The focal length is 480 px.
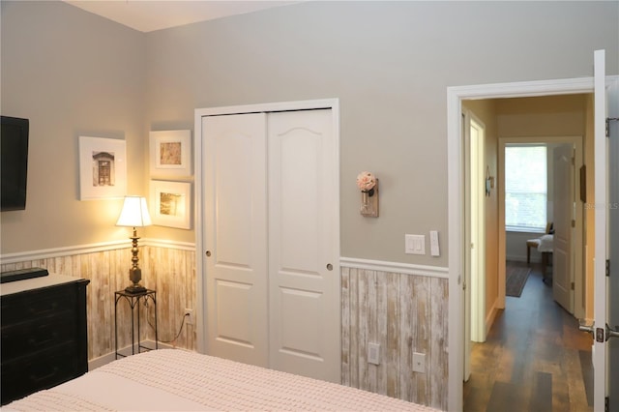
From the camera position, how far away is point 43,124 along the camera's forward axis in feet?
11.1

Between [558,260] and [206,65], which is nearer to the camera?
[206,65]

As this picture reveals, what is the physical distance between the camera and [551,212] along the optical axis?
8.79m

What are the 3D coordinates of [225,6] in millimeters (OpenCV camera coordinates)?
(-610, -1456, 3500)

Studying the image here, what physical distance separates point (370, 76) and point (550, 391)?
264cm

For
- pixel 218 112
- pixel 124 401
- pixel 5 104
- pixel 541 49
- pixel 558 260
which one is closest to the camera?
pixel 124 401

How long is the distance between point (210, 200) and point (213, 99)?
0.80 m

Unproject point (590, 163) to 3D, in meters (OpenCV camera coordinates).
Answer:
(2.88, -0.43, 4.93)

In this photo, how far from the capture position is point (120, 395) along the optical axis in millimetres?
1840

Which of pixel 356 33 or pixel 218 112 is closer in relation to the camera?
pixel 356 33

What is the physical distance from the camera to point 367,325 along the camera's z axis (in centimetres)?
323

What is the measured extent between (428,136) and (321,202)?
0.87 metres

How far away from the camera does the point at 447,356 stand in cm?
297

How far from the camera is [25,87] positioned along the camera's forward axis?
3.26 meters

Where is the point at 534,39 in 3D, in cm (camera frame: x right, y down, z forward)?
(125, -93, 267)

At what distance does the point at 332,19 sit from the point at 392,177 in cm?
115

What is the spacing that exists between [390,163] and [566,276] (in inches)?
147

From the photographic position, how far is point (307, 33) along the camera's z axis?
3.36 metres

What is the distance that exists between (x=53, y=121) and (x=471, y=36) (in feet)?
9.46

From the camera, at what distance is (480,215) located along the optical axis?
4492mm

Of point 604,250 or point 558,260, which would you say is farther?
point 558,260

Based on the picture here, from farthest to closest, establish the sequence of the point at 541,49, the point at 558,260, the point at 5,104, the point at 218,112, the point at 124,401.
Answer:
1. the point at 558,260
2. the point at 218,112
3. the point at 5,104
4. the point at 541,49
5. the point at 124,401

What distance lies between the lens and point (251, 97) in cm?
361
